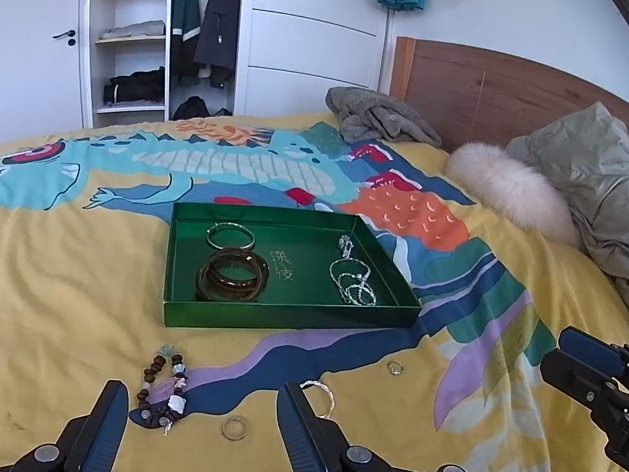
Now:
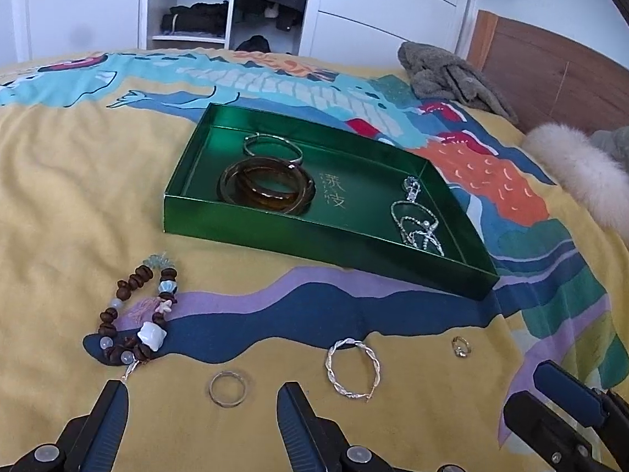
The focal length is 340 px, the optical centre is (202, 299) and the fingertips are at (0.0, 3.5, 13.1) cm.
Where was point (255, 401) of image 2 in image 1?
[254, 433]
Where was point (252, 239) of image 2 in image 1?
[228, 321]
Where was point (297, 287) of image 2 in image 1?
[267, 352]
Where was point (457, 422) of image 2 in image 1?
[397, 423]
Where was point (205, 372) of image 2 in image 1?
[217, 420]
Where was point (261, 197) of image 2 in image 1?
[229, 286]
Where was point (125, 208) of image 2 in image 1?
[130, 309]
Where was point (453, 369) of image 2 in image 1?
[389, 385]
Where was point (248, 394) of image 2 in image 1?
[248, 430]
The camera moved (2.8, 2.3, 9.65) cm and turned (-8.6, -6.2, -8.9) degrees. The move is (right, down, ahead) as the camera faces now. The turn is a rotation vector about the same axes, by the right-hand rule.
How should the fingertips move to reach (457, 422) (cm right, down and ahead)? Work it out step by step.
In image 1: (397, 423)
Lens distortion: too large to triangulate
Depth by eye ≈ 16.6 cm
Right of the camera ≈ 16.9 cm
Down from the camera ≈ 8.1 cm
Offset = (right, down, depth) - fingertips = (16.9, 8.1, 16.6) - (0.0, 3.5, 13.1) = (16.9, 4.6, 3.5) cm
Would closing now pinch that exact spot? no
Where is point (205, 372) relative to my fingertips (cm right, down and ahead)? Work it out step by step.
In image 1: (217, 420)
Lens distortion: small
Corrected for the turn = (217, 420) rotated by (8.6, 6.2, 8.9) degrees = (238, 369)
Parallax in x = 238 - 205 = 33 px
Pixels from centre = 238 - 202 = 36 px
Depth = (focal length * move right - pixels from centre * move ahead) / parallax = (340 * 2.8 - 36 * 9.65) / 33 = (952 - 347.4) / 33 = 604.6 / 33 = 18.3 cm
Right of the camera = (x - centre x) * depth / focal length = (205 - 202) * 18.3 / 340 = 0.2 cm
Down from the camera = (y - centre y) * depth / focal length = (372 - 299) * 18.3 / 340 = 3.9 cm
Offset = (right, down, depth) - fingertips = (0.2, 3.9, 18.3) - (0.0, 3.5, 13.1) = (0.2, 0.4, 5.2) cm
Would closing now pinch that exact spot? no
